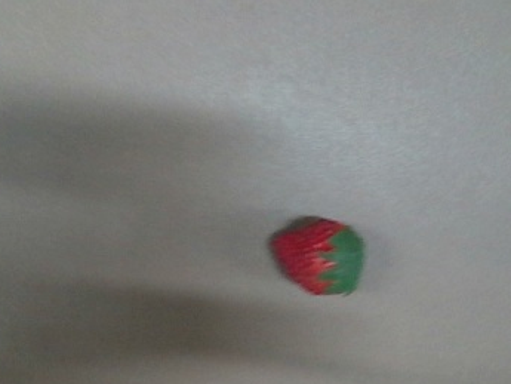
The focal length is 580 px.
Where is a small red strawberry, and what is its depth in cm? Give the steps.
Pixel: (319, 251)
Edges: (274, 256), (363, 256)
Size in pixels = 363 - 274 = 89 px
True size: about 3.6 cm
Depth = focal length * true size / size in pixels = 580 * 3.6 / 89 = 23.5 cm
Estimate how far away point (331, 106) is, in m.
0.243
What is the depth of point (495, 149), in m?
0.251
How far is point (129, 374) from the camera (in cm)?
26.0
